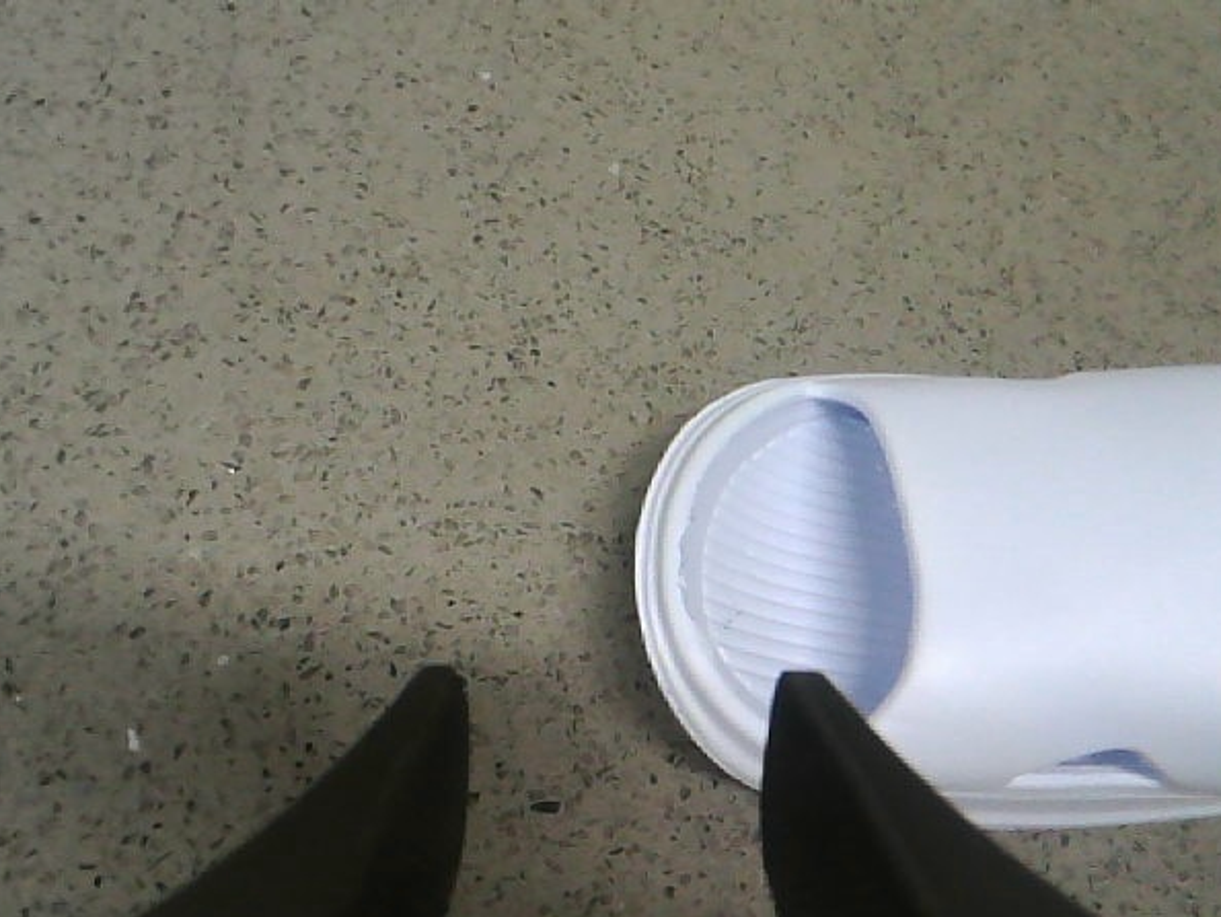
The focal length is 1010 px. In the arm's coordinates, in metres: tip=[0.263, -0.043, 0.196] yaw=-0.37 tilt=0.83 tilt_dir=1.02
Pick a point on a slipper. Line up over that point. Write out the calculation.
Slipper: pixel (1028, 570)
Going straight down, the gripper lands at: (513, 821)
Error right in the image ~ 0.085 m
Error up in the image ~ 0.043 m
Image right, in the arm's axes = (cos(yaw), sin(yaw)) = (cos(-0.37), sin(-0.37)) = (0.932, -0.362)
Image up, in the arm's axes = (-sin(yaw), cos(yaw)) = (0.362, 0.932)
Move = error right * image right + error up * image up = 0.085 * (0.932, -0.362) + 0.043 * (0.362, 0.932) = (0.095, 0.009) m
Goal = tip + move = (0.263, -0.043) + (0.095, 0.009) = (0.358, -0.034) m
Distance to move = sqrt(0.095**2 + 0.009**2) = 0.095 m
Lined up already (within 0.02 m)? 0.095 >= 0.02, so no
